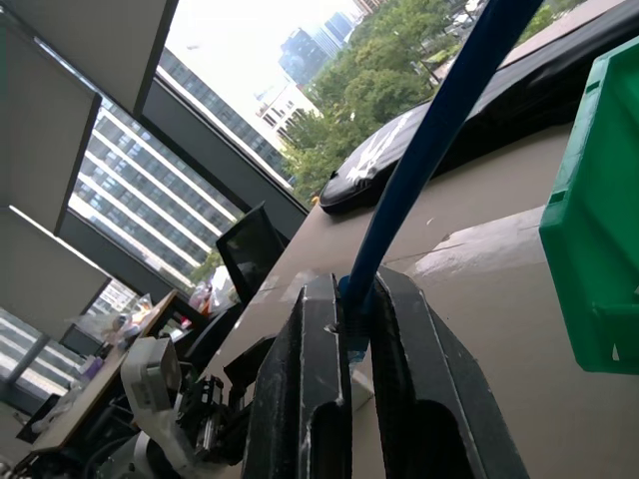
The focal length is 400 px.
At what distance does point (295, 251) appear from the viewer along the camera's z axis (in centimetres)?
75.3

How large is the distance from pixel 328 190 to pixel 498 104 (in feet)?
1.218

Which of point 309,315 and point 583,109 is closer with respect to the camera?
point 309,315

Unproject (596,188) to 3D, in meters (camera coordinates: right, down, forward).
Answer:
(0.134, -0.024, 0.184)

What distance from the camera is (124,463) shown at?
1.101 feet

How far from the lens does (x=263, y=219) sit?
1061 mm

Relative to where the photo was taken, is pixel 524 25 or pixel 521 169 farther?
pixel 521 169

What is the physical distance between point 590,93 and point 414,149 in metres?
0.214

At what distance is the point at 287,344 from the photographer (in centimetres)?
7.0

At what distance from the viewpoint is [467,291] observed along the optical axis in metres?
0.306

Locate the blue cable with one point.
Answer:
[439,131]

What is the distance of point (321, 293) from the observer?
81mm

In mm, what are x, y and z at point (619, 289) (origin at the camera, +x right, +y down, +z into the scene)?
(136, 23, 173)

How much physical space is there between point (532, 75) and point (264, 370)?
0.425 m

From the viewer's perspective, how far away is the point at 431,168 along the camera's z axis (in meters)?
0.066

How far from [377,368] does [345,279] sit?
0.021 meters

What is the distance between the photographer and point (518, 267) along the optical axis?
282mm
